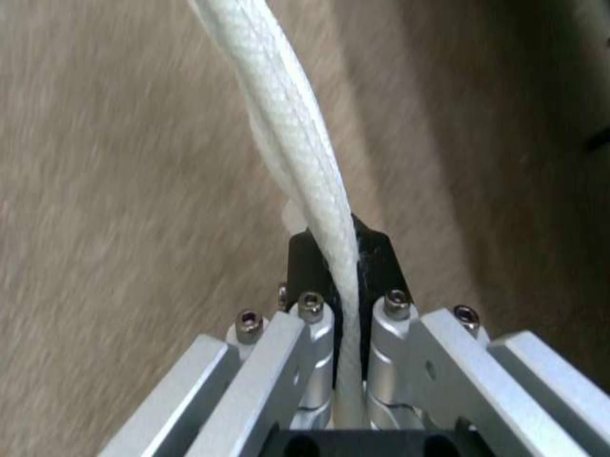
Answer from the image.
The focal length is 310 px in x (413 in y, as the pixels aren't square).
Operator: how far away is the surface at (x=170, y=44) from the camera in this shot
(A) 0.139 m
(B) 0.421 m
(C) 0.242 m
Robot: (C)
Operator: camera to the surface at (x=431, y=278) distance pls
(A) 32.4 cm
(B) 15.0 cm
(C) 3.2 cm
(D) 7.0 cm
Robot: (A)
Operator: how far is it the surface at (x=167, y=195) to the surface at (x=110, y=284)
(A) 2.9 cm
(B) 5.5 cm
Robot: (B)
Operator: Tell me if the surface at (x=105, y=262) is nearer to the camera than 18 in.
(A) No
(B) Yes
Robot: (B)
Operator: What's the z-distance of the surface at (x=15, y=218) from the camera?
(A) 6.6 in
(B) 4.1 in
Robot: (A)
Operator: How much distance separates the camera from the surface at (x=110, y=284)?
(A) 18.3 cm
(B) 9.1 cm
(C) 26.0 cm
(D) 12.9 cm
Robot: (A)
